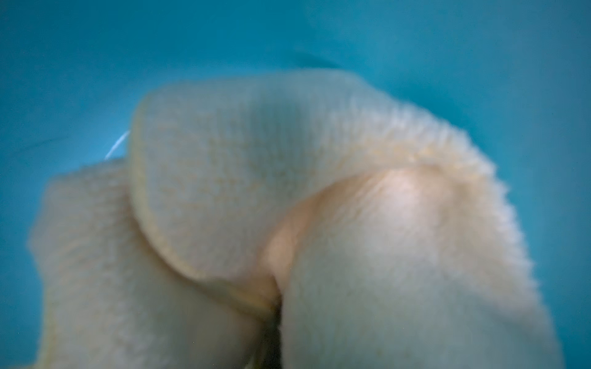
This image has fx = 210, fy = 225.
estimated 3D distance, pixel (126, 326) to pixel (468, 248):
0.107 m
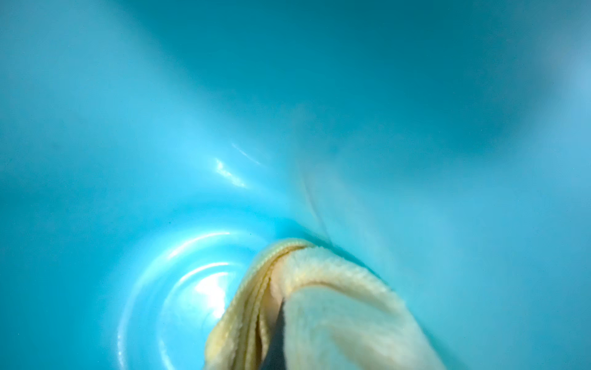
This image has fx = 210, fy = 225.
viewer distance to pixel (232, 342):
0.080 m
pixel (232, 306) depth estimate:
0.084 m
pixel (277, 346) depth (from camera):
0.066 m
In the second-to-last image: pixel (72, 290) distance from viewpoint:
0.067 m
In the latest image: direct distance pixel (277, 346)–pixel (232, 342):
0.025 m
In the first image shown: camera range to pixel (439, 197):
0.058 m
